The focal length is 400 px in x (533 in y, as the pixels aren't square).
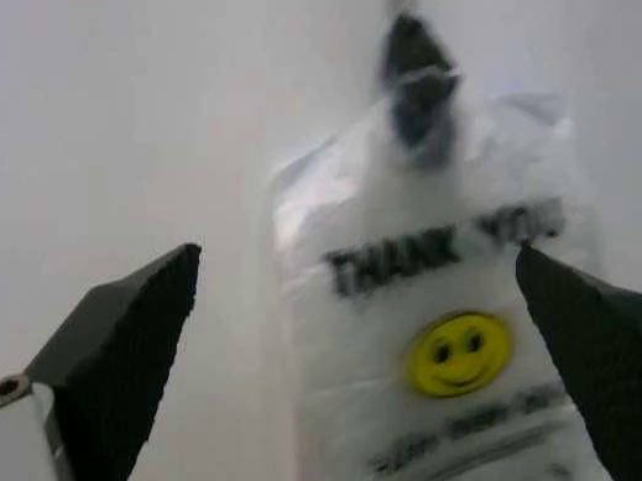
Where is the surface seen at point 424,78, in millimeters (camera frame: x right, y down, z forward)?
(99, -115, 382)

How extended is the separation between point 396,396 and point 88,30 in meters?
0.359

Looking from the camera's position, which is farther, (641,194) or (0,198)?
(641,194)

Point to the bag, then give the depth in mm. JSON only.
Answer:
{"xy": [437, 354], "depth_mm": 393}

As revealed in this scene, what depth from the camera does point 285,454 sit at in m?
0.407

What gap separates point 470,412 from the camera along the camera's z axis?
15.63 inches

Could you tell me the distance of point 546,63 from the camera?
466mm

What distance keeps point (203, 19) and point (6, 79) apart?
0.156 m

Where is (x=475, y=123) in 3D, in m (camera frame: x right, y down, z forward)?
(0.155, -0.088, 0.401)

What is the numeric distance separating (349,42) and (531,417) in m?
0.335

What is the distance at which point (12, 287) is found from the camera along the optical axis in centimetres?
32.4

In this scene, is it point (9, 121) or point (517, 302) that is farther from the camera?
point (517, 302)

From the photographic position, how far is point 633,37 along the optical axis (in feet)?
1.660

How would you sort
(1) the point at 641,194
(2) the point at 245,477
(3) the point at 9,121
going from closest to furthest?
(3) the point at 9,121 < (2) the point at 245,477 < (1) the point at 641,194

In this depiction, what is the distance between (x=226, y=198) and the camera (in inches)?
14.59

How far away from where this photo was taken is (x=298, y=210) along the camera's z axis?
36.5 centimetres

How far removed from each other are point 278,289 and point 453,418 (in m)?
0.198

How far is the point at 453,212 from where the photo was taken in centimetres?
39.5
